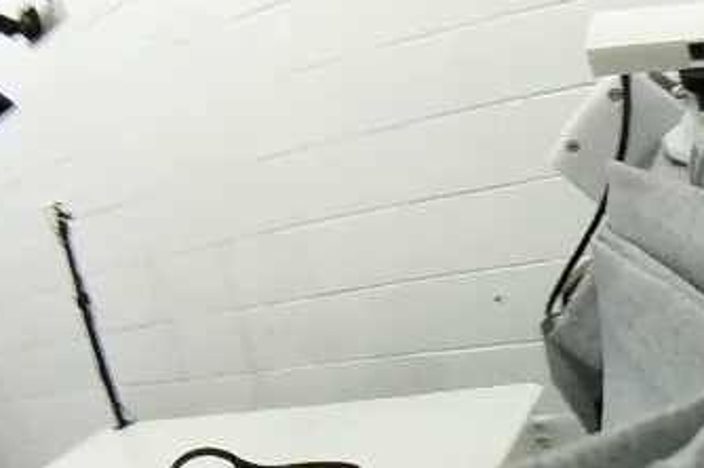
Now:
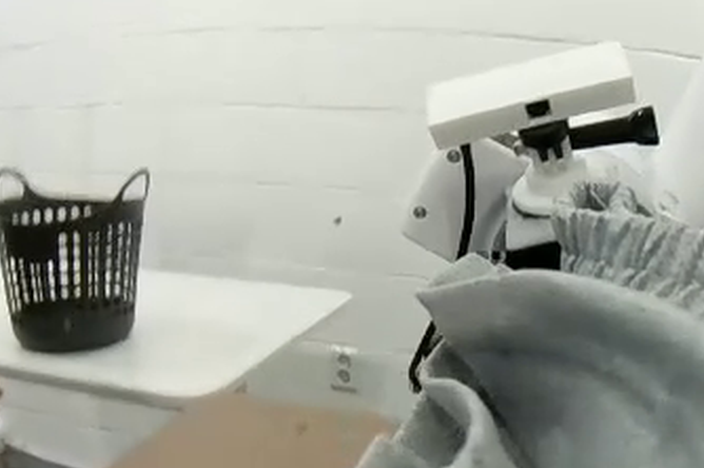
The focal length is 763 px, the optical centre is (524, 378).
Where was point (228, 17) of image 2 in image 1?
[334, 131]
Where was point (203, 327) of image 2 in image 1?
out of view
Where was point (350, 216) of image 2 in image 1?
[512, 294]
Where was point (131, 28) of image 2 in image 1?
[241, 163]
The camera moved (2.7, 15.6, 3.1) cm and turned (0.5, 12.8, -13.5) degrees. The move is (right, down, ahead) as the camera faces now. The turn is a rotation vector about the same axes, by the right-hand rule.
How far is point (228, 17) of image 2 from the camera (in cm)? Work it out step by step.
Same point in image 1: (334, 131)
Lens distortion: too large to triangulate
Estimated depth ≈ 172.7 cm
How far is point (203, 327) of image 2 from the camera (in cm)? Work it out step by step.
Same point in image 1: out of view, so can't triangulate
Estimated depth ≈ 109.8 cm
